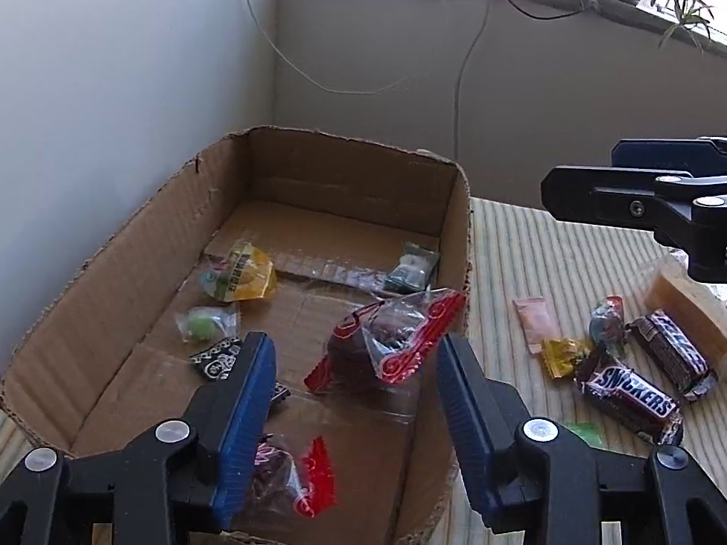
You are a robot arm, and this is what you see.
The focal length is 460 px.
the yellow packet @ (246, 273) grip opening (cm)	4
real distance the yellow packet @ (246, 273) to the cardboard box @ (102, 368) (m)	0.10
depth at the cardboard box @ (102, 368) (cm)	20
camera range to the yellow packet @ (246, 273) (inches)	10
